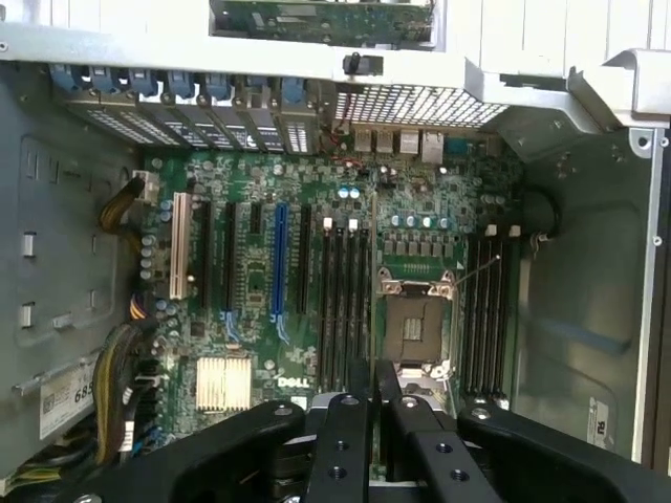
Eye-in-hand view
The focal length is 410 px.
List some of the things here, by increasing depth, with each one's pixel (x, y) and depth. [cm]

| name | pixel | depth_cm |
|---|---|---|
| black cable bundle | [114, 371] | 26.7 |
| black cable bundle | [110, 217] | 27.9 |
| green circuit board | [336, 23] | 30.8 |
| white expansion slot | [181, 201] | 33.3 |
| blue expansion slot | [281, 212] | 34.1 |
| black memory slot | [256, 208] | 34.2 |
| black memory slot | [207, 228] | 34.3 |
| black memory slot | [306, 211] | 34.3 |
| black memory slot | [228, 289] | 34.4 |
| black memory slot | [352, 250] | 34.8 |
| green computer motherboard | [265, 276] | 34.9 |
| black memory slot | [324, 330] | 35.0 |
| black memory slot | [336, 319] | 35.1 |
| black memory slot | [362, 311] | 35.2 |
| black memory slot | [506, 245] | 35.5 |
| black memory slot | [471, 283] | 35.7 |
| black memory slot | [482, 291] | 35.8 |
| black memory slot | [493, 328] | 35.9 |

